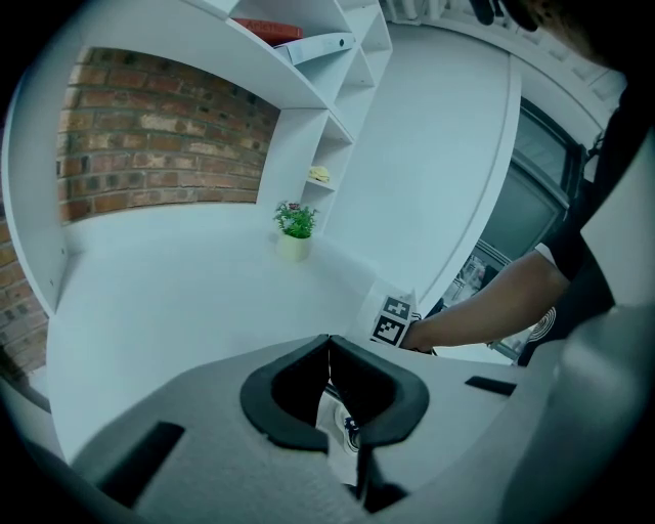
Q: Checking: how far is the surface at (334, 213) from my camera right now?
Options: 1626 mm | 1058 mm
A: 1058 mm
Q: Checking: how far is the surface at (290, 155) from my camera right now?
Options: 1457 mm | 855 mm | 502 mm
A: 502 mm
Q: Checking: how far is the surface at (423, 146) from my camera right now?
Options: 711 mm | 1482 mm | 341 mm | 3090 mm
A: 711 mm
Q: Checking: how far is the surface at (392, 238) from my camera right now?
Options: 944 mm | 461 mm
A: 944 mm
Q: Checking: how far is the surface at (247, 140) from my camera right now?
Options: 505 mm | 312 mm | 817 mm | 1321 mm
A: 505 mm
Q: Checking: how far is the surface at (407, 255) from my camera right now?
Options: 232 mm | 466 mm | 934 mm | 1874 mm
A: 934 mm
